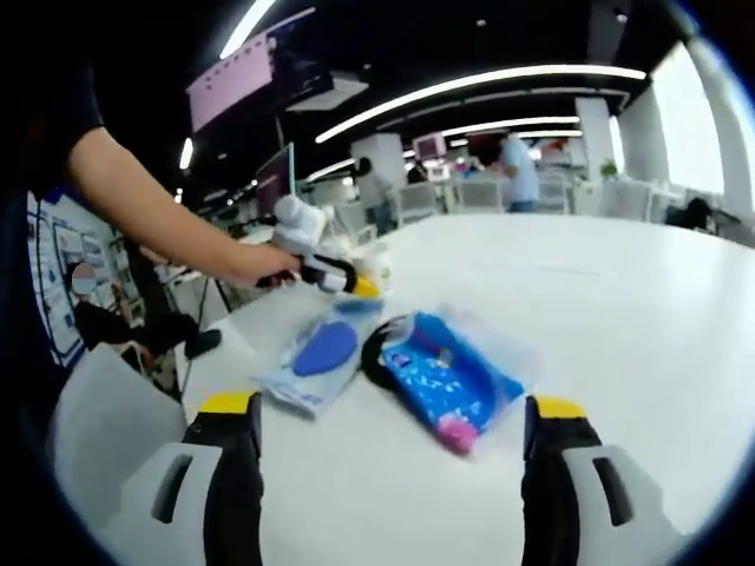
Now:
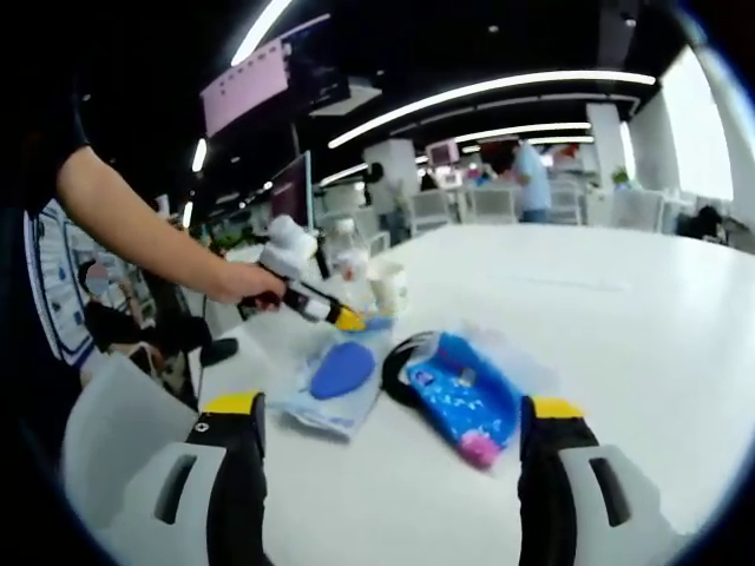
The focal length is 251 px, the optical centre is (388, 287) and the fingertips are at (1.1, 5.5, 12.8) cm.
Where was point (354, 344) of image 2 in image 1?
[342, 325]
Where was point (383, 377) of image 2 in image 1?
[363, 358]
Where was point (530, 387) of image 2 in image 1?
[510, 369]
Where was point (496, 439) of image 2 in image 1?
[474, 422]
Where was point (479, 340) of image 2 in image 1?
[456, 320]
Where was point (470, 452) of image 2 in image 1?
[446, 435]
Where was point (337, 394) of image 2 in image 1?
[319, 371]
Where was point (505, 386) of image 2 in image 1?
[484, 367]
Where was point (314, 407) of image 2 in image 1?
[291, 382]
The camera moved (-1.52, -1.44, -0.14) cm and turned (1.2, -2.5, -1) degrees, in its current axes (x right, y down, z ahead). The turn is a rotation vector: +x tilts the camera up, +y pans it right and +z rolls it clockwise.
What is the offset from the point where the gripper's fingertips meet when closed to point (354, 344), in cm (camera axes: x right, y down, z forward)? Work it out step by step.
Same point in image 1: (342, 325)
Lens distortion: too large to triangulate
Estimated depth ≈ 35.7 cm
Right of the camera ≈ -5.0 cm
Down from the camera ≈ 8.4 cm
Offset = (right, down, depth) - fingertips = (-5.0, 8.4, 35.7) - (1.1, 5.5, 12.8) = (-6.1, 2.9, 22.9) cm
Would closing now pinch that exact spot? no
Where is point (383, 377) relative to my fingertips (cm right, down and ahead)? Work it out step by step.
Same point in image 1: (363, 358)
Lens distortion: too large to triangulate
Estimated depth ≈ 28.4 cm
Right of the camera ≈ -0.5 cm
Down from the camera ≈ 10.8 cm
Offset = (right, down, depth) - fingertips = (-0.5, 10.8, 28.4) - (1.1, 5.5, 12.8) = (-1.6, 5.3, 15.6) cm
Would closing now pinch that exact spot? no
